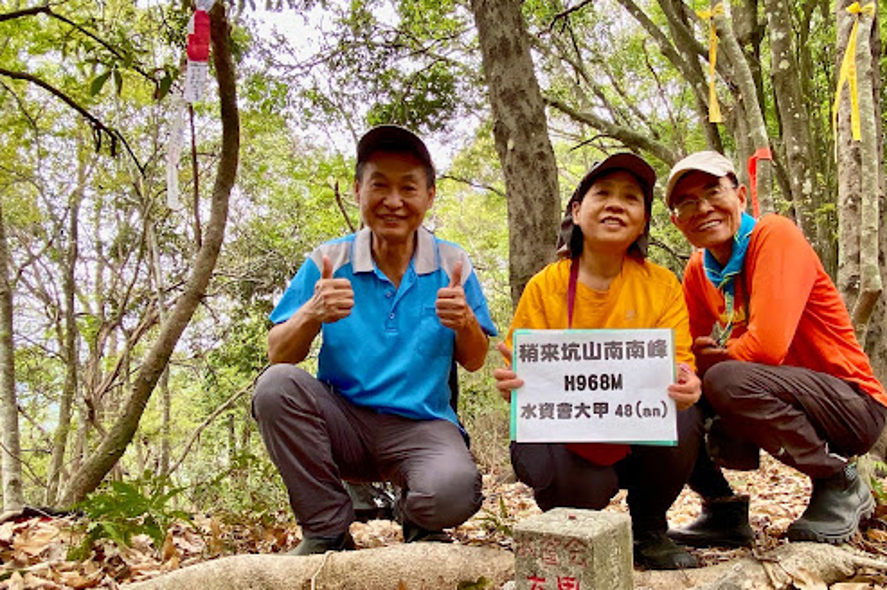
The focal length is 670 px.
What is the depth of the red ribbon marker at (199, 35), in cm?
324.6
